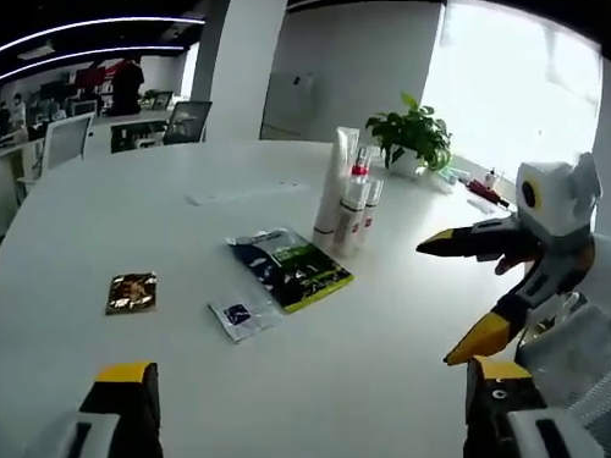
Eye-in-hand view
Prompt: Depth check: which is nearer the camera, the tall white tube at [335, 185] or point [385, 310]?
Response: Point [385, 310].

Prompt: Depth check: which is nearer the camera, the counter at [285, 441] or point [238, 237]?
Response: The counter at [285, 441].

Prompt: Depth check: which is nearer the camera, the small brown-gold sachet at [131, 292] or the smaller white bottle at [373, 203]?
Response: The small brown-gold sachet.

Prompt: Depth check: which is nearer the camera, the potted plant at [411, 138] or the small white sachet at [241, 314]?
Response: The small white sachet.

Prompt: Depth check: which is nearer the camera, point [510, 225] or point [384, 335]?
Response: Point [510, 225].

